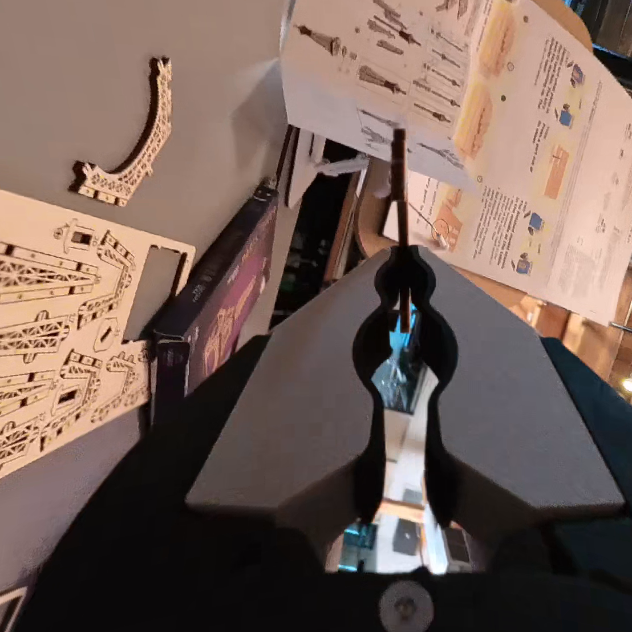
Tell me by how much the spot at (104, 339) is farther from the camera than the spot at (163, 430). approx. 13.1 centimetres
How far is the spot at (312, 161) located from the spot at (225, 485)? approx. 52.4 centimetres
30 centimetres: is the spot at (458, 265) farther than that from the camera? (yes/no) yes
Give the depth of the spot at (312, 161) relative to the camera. approx. 55.2 centimetres
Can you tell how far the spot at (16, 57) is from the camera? approx. 12.9 centimetres
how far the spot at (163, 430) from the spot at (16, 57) approx. 10.8 centimetres
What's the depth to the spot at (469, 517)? approx. 7.0 centimetres
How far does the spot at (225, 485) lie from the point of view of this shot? approx. 7.2 centimetres
